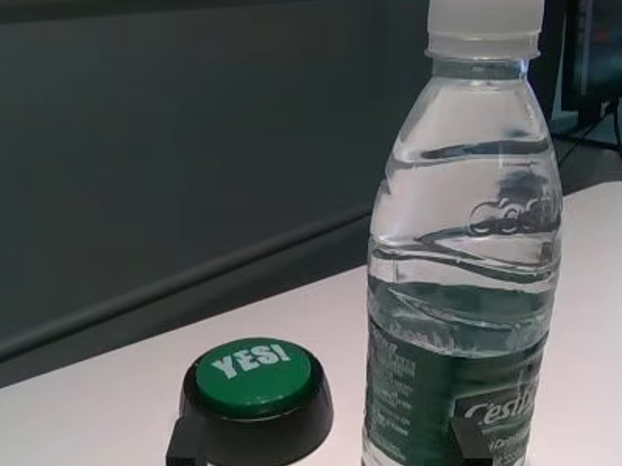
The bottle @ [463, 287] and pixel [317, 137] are 31 inches apart.
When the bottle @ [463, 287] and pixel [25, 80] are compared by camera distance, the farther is pixel [25, 80].
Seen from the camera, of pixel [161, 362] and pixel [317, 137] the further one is pixel [317, 137].
